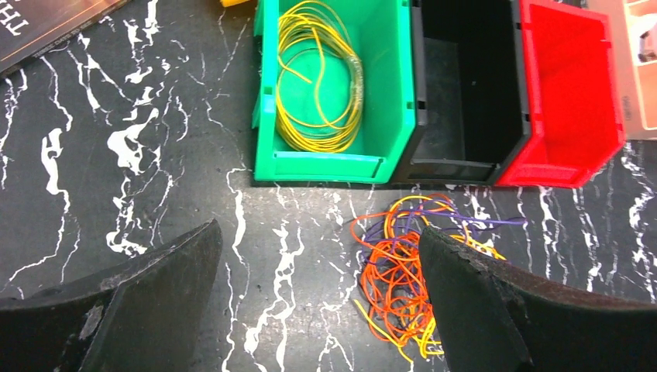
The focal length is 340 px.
<question>By how much, and which way, is the black bin located at column 471, row 135 off to the side of the gripper? Use a full sentence.</question>
<answer>The off-center distance of the black bin located at column 471, row 135 from the gripper centerline is 16.3 centimeters to the right.</answer>
<question>What is the current distance between the fingertips and the green bin located at column 375, row 18? Use a full sentence.</question>
<answer>The green bin located at column 375, row 18 lies roughly 24.7 centimeters from the fingertips.</answer>
<question>Robot, how far forward along the gripper's axis is the black bin located at column 471, row 135 from your fingertips? Use a full sentence.</question>
<answer>Only counting the approach direction, the black bin located at column 471, row 135 is forward of the fingertip plane by 19.3 centimeters.</answer>
